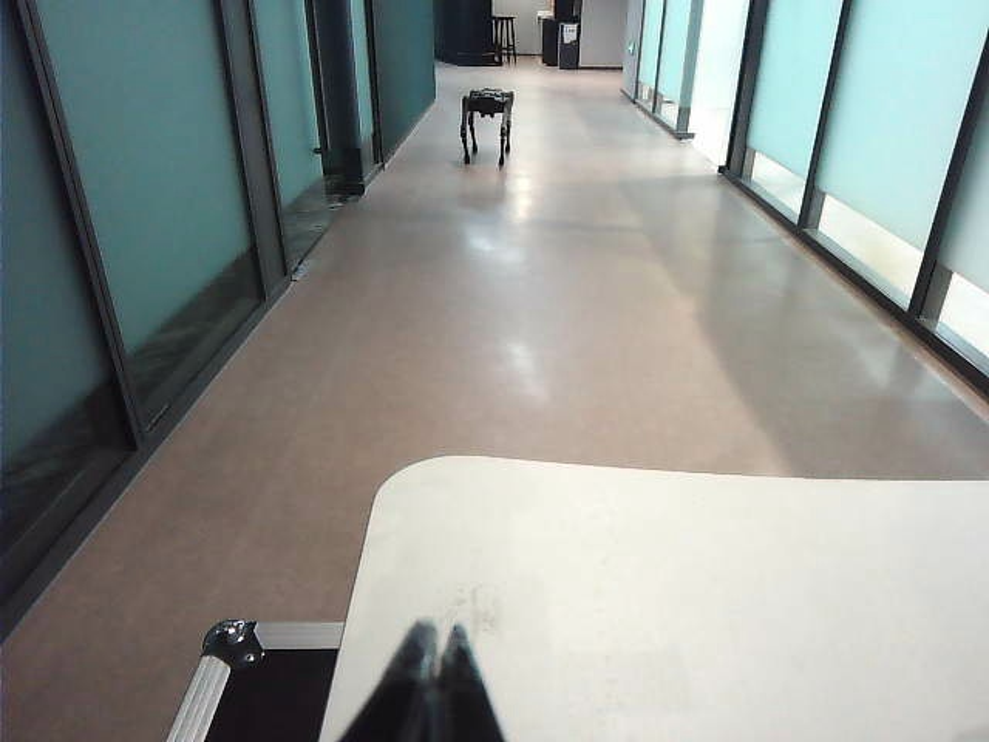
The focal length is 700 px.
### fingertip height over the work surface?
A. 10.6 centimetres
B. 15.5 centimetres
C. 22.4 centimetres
B.

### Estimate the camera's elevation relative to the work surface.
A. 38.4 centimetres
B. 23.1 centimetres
B.

